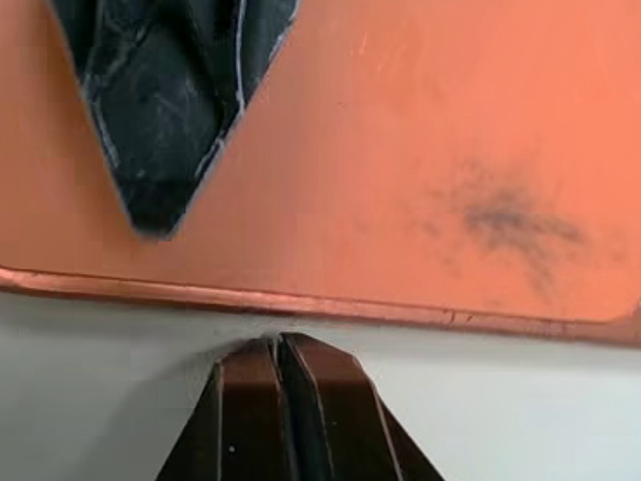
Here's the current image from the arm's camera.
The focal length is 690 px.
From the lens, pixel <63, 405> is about 8.8 cm away.
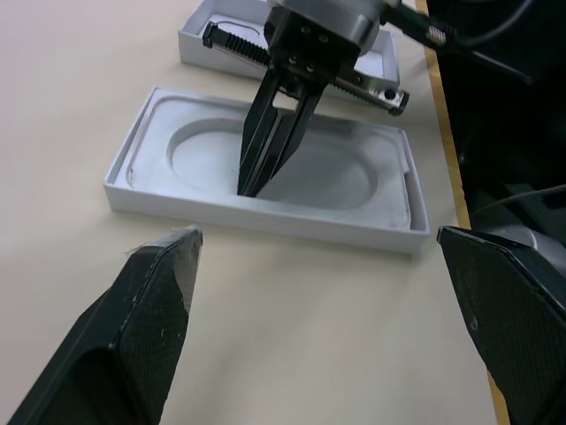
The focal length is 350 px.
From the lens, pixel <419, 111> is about 29.2 cm away.
